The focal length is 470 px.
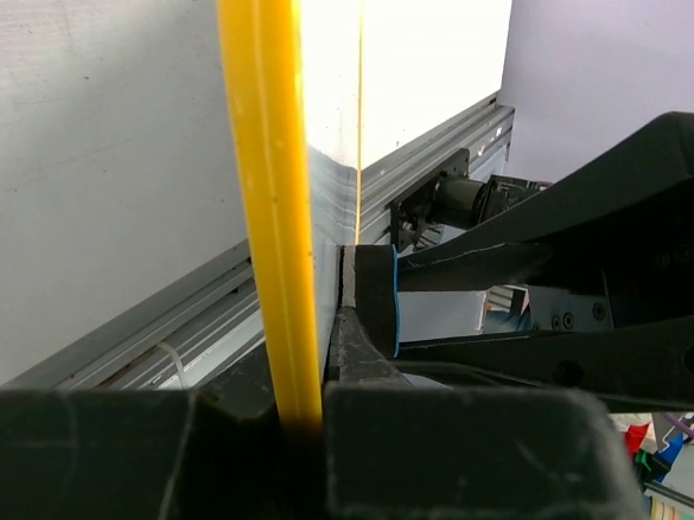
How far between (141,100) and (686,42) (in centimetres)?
68.5

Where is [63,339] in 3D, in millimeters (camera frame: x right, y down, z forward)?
(-149, 42, 241)

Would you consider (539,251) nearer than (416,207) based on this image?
Yes

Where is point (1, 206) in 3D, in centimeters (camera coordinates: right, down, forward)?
(-15.2, -2.3, 20.0)

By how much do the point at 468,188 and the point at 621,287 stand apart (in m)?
0.425

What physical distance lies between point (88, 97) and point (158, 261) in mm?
99

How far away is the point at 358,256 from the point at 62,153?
15.9 cm

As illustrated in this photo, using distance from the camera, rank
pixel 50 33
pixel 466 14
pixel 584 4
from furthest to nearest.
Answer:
pixel 584 4, pixel 466 14, pixel 50 33

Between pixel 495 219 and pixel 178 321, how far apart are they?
228 millimetres

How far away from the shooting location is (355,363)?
3.73 inches

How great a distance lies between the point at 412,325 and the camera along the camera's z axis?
0.679 meters

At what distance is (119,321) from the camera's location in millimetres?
268

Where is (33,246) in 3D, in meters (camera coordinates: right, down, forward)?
(-0.148, -0.006, 0.216)

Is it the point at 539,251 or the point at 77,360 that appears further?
the point at 77,360

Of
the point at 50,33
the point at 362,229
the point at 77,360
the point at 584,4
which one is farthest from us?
the point at 584,4

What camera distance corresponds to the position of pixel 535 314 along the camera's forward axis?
0.646 ft

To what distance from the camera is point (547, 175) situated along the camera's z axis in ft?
2.602

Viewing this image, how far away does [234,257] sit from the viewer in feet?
1.100

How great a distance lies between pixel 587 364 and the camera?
129 mm

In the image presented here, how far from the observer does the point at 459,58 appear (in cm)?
55.4

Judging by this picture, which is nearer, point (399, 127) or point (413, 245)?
point (399, 127)

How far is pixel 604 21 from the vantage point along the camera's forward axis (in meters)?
0.639

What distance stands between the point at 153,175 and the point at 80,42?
0.242 ft
